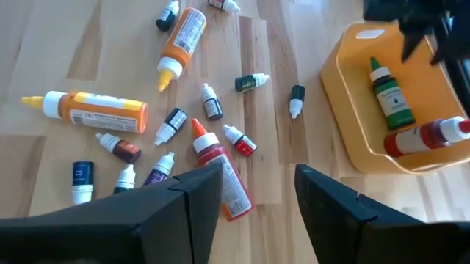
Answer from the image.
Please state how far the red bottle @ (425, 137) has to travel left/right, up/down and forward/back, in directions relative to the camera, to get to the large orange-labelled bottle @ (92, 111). Left by 15.3 inches, up by 1.1 inches, back by 2.5 inches
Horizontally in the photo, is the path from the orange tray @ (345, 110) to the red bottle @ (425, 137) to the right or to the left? Right
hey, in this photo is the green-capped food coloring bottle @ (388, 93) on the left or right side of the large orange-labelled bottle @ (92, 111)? Right
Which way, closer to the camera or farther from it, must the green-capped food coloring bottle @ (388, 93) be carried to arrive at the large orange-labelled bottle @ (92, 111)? Closer
